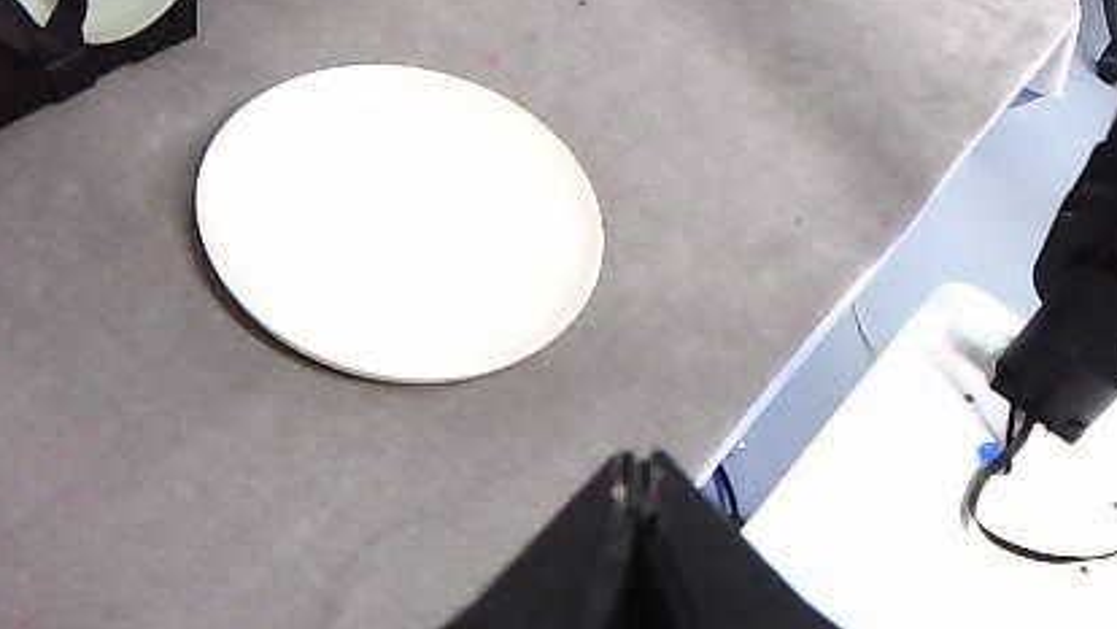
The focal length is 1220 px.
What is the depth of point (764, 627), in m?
0.09
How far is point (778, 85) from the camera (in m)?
0.79
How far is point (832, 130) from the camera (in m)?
0.78
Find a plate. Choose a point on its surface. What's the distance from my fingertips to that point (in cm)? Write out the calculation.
Where the fingertips would meet: at (637, 492), depth ≈ 13.3 cm
Plate: at (392, 214), depth ≈ 62.6 cm
Ahead = object depth - fingertip depth = 62.6 - 13.3 = 49.3 cm
Right of the fingertips ≈ -12.5 cm
Down from the fingertips ≈ -4.2 cm
Total distance = sqrt(ahead^2 + right^2 + down^2) = sqrt(49.3^2 + (-12.5)^2 + (-4.2)^2) = 51.0 cm
